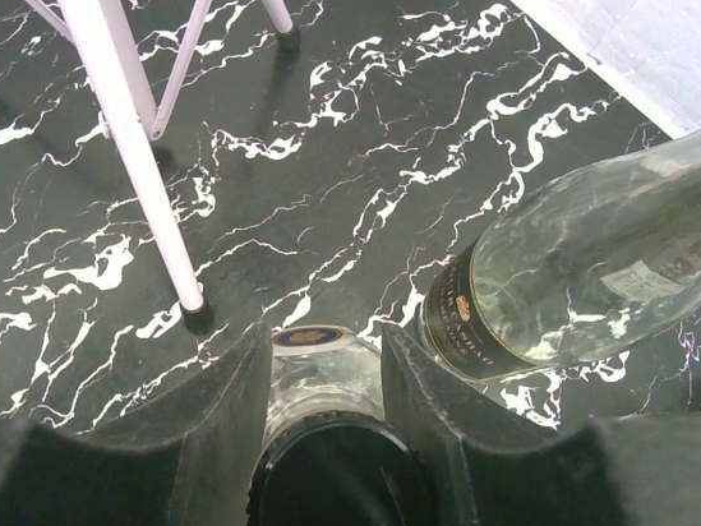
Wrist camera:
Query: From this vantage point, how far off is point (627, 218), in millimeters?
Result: 173 mm
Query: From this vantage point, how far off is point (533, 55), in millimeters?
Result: 445 mm
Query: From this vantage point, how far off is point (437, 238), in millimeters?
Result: 374 mm
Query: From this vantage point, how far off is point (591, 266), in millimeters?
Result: 187 mm
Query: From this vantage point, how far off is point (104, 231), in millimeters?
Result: 336 mm
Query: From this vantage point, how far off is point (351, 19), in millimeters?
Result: 427 mm
